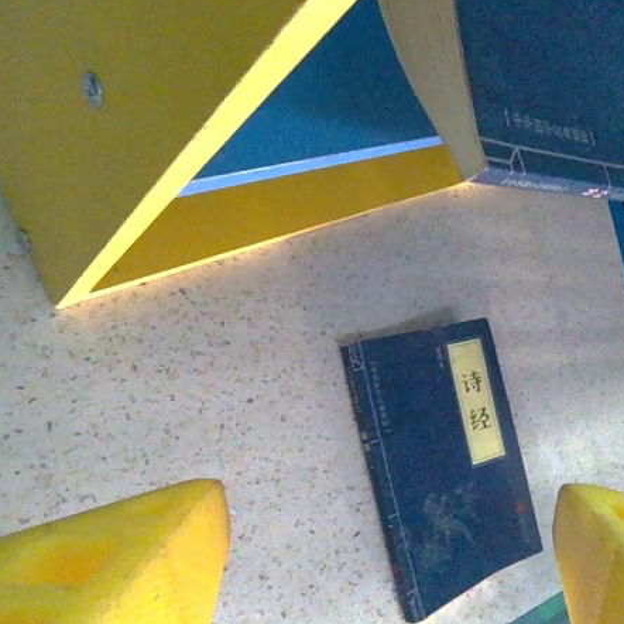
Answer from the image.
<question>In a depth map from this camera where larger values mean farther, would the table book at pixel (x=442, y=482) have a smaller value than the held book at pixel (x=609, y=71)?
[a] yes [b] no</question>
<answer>b</answer>
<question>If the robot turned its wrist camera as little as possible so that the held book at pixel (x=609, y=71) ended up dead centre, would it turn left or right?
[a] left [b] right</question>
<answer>b</answer>
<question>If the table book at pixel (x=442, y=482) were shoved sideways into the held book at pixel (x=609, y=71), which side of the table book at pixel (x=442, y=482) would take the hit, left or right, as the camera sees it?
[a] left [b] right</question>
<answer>b</answer>
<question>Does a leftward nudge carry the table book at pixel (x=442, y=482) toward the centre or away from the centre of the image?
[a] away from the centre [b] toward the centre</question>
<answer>b</answer>
